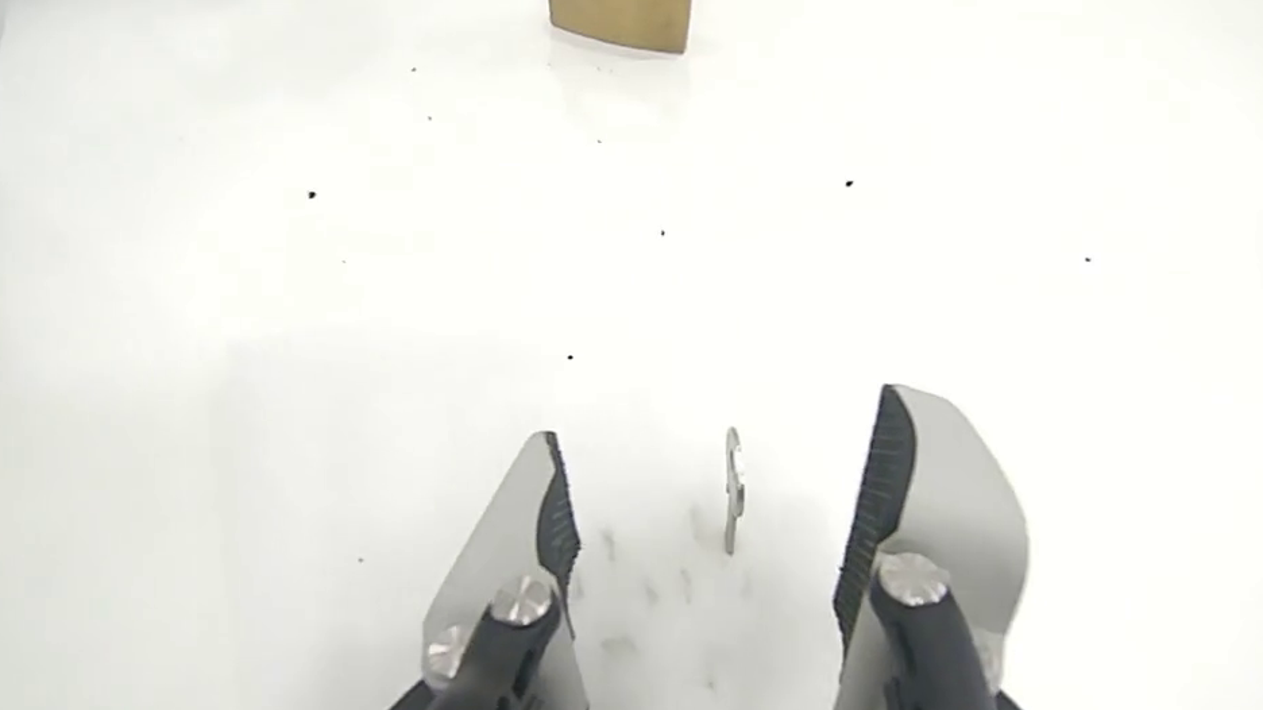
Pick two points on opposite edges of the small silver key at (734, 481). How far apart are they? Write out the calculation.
Actual span ≈ 3.1 cm
Opposite edges: (733, 552), (735, 428)
Span in the image = √((735 - 733)² + (552 - 428)²) = 124 px
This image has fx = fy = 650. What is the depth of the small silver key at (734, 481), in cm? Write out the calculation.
Depth = focal length × actual span / span in the image = 650 × 3.1 / 124 = 16.2 cm
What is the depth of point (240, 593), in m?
0.143
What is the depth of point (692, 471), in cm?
16.3
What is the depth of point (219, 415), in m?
0.157
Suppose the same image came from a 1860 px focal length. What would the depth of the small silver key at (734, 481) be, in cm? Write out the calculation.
Depth = focal length × actual span / span in the image = 1860 × 3.1 / 124 = 46.5 cm
